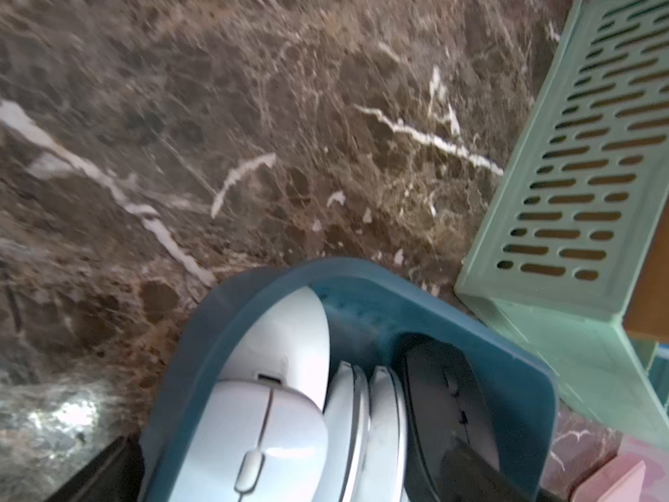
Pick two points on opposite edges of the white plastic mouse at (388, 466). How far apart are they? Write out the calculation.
True size ~ 1.8 cm
Endpoints: (362, 462), (404, 470)
Size in the image = sqrt((404 - 362)**2 + (470 - 462)**2) = 43 px
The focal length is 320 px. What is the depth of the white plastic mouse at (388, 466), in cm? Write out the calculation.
Depth = focal length * true size / size in the image = 320 * 1.8 / 43 = 13.4 cm
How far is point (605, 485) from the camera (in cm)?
43.1
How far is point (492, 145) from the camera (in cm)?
23.6
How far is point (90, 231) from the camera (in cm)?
12.2
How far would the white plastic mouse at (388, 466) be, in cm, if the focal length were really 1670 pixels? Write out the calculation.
Depth = focal length * true size / size in the image = 1670 * 1.8 / 43 = 69.9 cm
